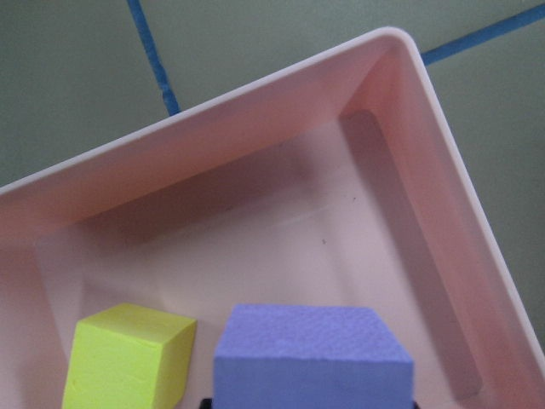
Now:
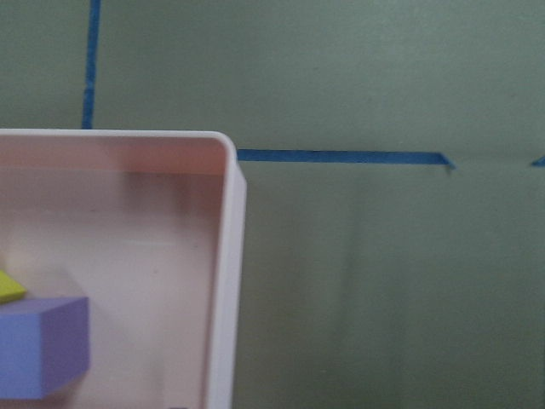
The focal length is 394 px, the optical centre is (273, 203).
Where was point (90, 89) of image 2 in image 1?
[168, 92]
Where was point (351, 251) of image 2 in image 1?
[525, 129]
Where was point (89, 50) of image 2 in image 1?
[150, 53]
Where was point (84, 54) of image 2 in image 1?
[146, 59]
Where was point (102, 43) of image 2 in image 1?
[160, 40]
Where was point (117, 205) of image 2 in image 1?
[251, 193]
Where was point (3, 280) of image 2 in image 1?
[170, 320]
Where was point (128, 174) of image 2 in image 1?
[248, 157]
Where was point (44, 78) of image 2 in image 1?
[116, 102]
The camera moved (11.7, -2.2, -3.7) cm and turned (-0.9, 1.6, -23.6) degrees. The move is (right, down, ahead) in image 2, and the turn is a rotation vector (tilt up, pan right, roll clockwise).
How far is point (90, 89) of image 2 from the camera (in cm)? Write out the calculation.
Same point in image 1: (168, 92)
Lens distortion: small
With the camera's turn undone = (168, 92) rotated by (0.9, -1.6, 23.6) degrees = (211, 49)
Parallax in x = 211 - 90 = 121 px
Pixels from centre = 211 - 273 = -62 px
Depth = (focal length × move right - pixels from centre × move ahead) / parallax = (394 × 11.7 - (-62) × (-3.7)) / 121 = (4609.8 - 229.4) / 121 = 4380.4 / 121 = 36.2 cm
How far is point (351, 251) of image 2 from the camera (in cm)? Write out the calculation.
Same point in image 1: (525, 129)
Lens distortion: small
With the camera's turn undone = (525, 129) rotated by (0.9, -1.6, 23.6) degrees = (520, 227)
Parallax in x = 520 - 351 = 169 px
Pixels from centre = 520 - 273 = 247 px
Depth = (focal length × move right - pixels from centre × move ahead) / parallax = (394 × 11.7 - 247 × (-3.7)) / 169 = (4609.8 - (-913.9)) / 169 = 5523.7 / 169 = 32.7 cm
